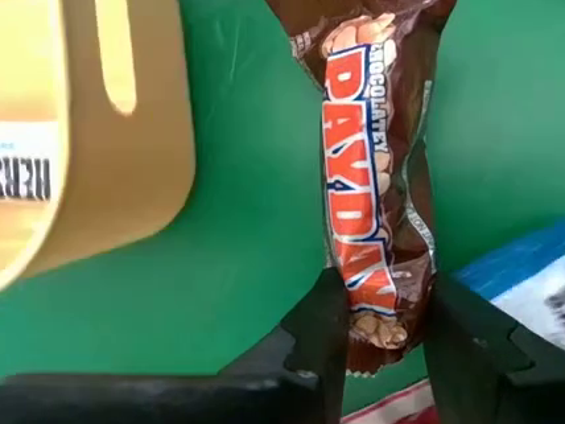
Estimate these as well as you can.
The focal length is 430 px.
sensor-to-spot at pixel (304, 333) distance (cm):
7.0
range to the spot at pixel (275, 312) (cm):
13.3
the spot at pixel (62, 201) distance from lens (cm):
8.1
